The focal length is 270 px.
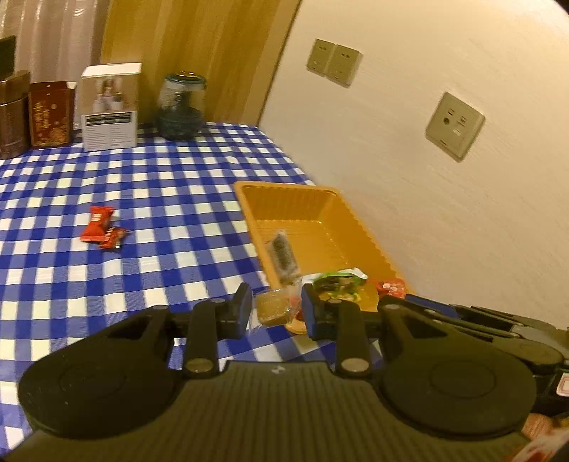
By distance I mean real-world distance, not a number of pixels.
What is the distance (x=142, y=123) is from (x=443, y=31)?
2.439ft

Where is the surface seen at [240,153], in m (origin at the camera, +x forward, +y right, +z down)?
(0.650, -0.093, -0.179)

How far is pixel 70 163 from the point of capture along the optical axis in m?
0.431

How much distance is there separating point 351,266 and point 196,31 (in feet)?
2.176

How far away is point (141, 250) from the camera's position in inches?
13.68

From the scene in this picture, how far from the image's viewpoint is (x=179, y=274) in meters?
0.340

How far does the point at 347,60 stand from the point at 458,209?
388 millimetres

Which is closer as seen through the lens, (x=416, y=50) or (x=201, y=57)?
(x=416, y=50)

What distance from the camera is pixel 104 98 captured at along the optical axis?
1.393ft

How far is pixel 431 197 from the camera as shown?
39.5cm

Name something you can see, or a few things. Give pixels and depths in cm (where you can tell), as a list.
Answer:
- lidded glass jar (182,107)
- white carton (109,107): 44.3 cm
- clear-wrapped brown cake (273,306)
- red box (50,114)

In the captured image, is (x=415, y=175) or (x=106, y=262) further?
(x=415, y=175)

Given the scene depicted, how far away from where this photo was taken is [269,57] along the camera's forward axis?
0.674 m

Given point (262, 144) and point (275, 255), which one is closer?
point (275, 255)

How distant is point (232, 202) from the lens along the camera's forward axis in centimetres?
49.2

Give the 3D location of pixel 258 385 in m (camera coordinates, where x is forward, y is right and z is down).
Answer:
(0.054, -0.004, 0.038)

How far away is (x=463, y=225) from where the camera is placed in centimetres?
34.9

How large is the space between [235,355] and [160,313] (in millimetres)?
225
